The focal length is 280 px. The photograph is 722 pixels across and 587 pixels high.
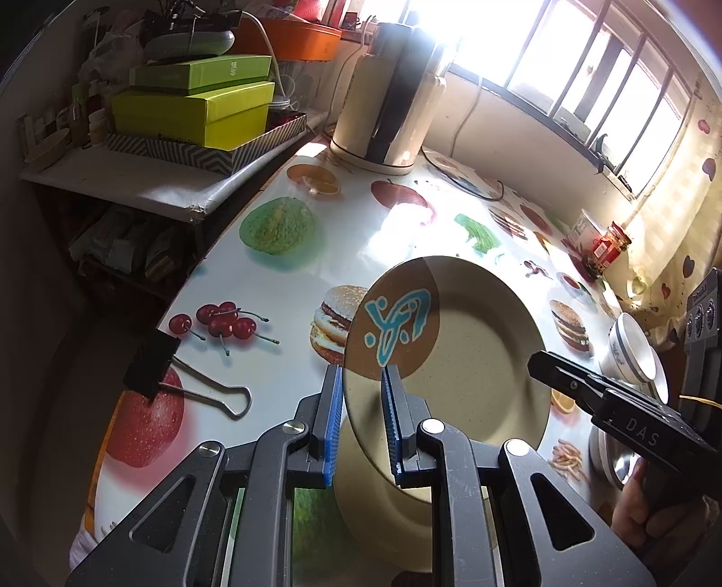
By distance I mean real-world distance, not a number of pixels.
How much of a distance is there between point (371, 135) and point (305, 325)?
0.291m

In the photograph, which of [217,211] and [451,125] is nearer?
[217,211]

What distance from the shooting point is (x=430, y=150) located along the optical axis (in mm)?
546

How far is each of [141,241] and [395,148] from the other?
1.739ft

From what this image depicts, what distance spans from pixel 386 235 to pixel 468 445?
0.843ft

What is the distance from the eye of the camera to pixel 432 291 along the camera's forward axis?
0.518 ft

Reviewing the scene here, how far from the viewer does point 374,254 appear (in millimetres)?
273

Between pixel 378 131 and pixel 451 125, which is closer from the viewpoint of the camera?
pixel 378 131

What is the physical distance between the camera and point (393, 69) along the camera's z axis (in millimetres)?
261

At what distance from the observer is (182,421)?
13.9 centimetres

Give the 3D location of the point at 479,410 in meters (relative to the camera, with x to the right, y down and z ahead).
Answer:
(0.069, 0.062, 0.140)

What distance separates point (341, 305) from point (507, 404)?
14.7 centimetres

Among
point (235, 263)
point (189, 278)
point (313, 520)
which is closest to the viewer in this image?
point (313, 520)

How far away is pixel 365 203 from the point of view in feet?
1.060

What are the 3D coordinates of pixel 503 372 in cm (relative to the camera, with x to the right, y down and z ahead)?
(9.1, 4.3, 15.3)

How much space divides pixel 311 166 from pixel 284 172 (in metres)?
0.043

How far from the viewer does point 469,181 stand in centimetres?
49.7

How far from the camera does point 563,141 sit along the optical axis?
46.5cm

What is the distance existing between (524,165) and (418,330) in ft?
2.189

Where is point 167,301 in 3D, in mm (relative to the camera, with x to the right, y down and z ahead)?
(-393, -3, 472)

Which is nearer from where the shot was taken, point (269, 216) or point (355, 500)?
point (355, 500)

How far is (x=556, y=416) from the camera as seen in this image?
214 millimetres

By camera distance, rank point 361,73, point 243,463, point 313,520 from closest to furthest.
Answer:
1. point 243,463
2. point 313,520
3. point 361,73
